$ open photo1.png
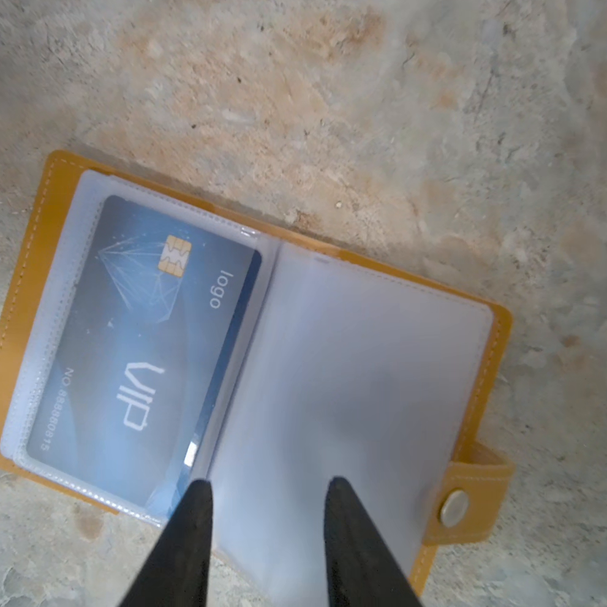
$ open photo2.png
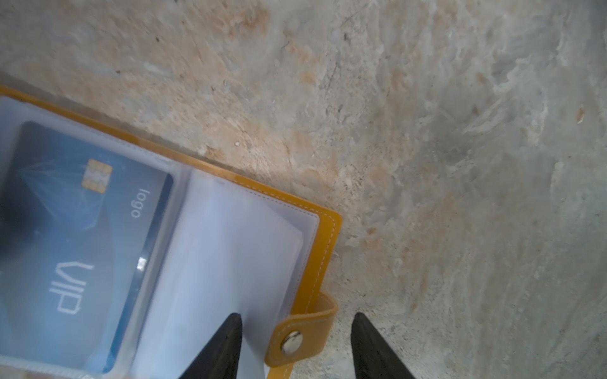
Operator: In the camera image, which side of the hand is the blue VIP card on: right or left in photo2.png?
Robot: Left
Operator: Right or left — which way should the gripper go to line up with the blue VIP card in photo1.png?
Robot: Left
